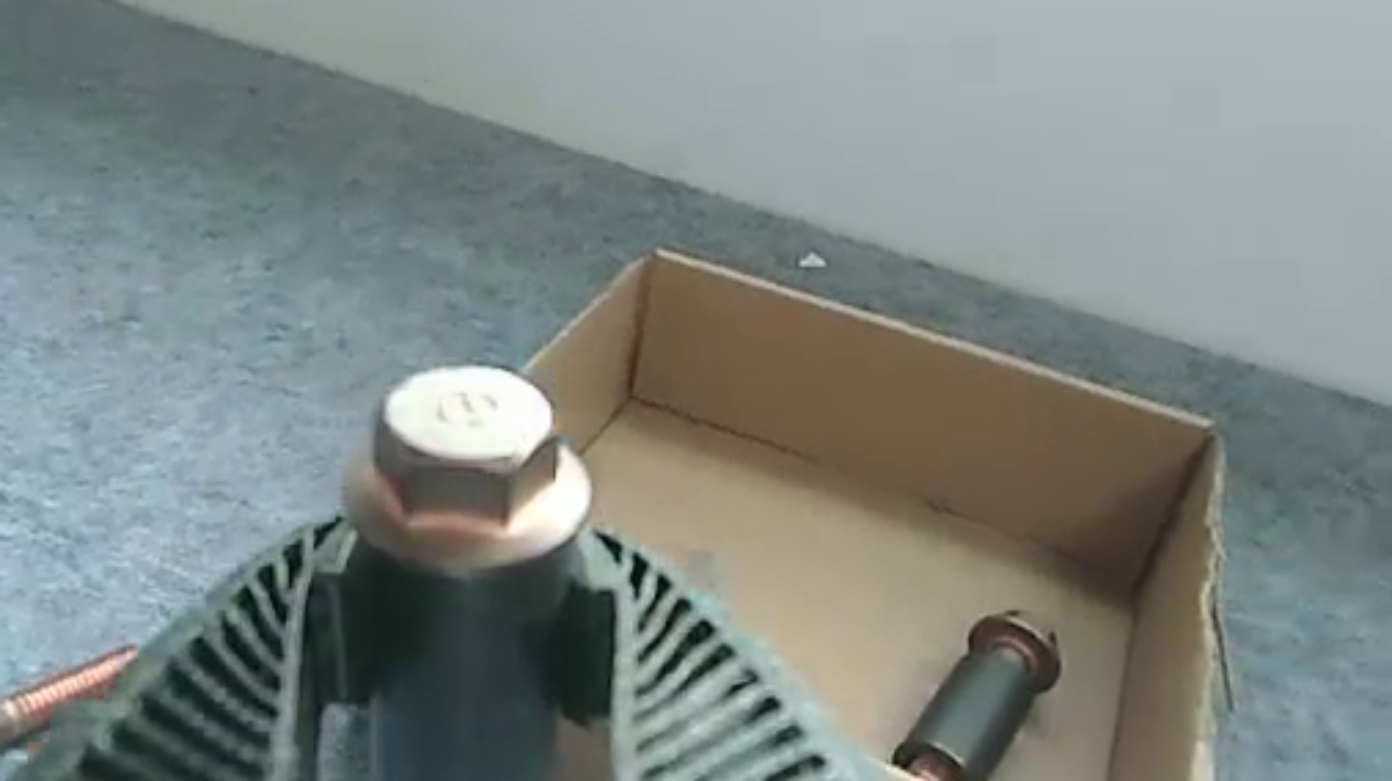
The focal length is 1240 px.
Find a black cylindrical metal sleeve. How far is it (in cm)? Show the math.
Location: (466, 708)
Endpoints: (376, 692), (555, 695)
Span in pixels = sqrt((555 - 376)^2 + (695 - 692)^2) = 179 px
Physical span ≈ 1.6 cm
Depth = focal length * physical span / span in pixels = 1240 * 1.6 / 179 = 11.1 cm
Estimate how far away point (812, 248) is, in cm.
47.6
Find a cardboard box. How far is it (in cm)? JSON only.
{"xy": [876, 482], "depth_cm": 35.0}
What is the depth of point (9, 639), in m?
0.280
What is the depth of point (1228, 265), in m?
0.421
